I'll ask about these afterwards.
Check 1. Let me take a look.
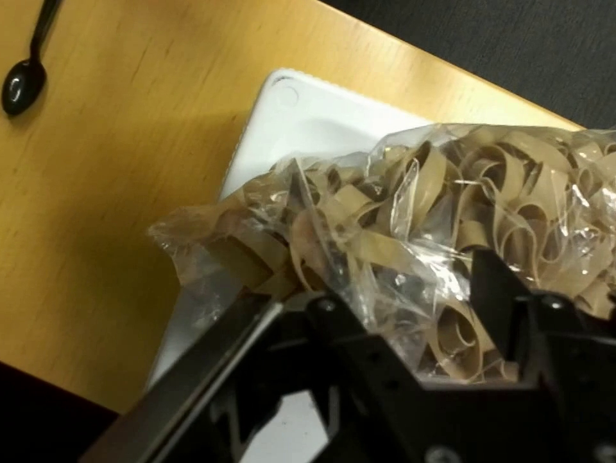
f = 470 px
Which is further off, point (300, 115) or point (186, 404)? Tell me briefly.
Point (300, 115).
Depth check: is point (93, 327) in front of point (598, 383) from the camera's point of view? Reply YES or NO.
NO
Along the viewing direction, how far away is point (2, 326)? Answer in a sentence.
That's 18.9 inches.
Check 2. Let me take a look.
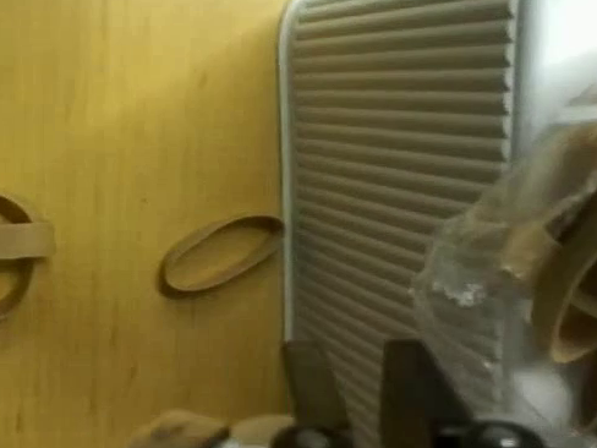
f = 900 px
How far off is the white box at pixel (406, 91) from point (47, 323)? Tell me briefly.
Roughly 6.8 inches.
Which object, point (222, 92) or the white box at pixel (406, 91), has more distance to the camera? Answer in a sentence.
It would be point (222, 92).
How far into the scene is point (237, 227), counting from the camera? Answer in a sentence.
I'd estimate 15.1 inches.
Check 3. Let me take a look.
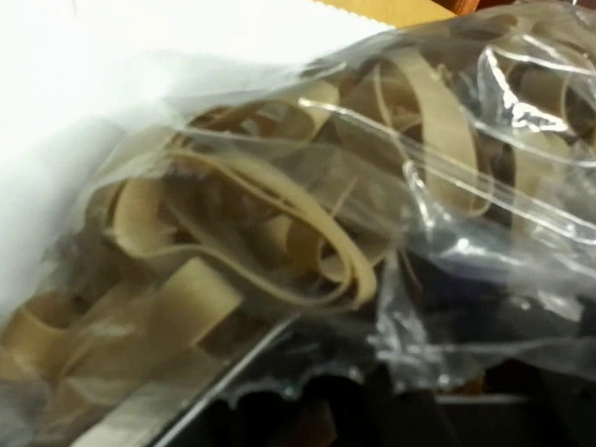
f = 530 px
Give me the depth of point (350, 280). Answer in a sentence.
I'd estimate 4.1 inches.
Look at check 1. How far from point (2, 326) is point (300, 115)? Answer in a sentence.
That's roughly 15.0 inches.
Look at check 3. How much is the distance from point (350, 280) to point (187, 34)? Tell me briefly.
Just about 3.3 inches.
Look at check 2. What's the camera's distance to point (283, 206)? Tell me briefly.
Somewhere near 15.3 inches.
